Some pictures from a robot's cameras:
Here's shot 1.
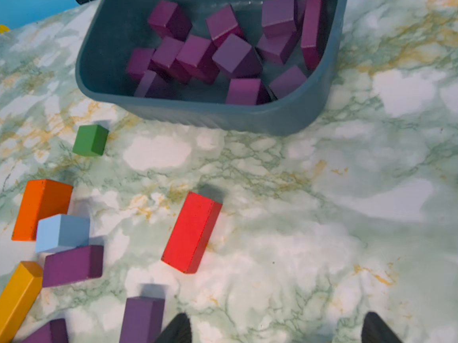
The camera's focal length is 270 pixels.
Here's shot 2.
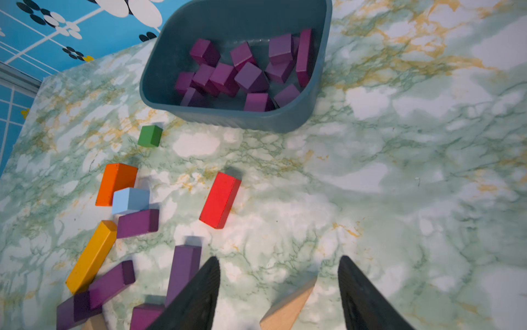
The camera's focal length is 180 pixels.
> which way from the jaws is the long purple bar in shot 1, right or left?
left
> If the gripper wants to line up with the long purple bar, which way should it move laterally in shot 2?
left
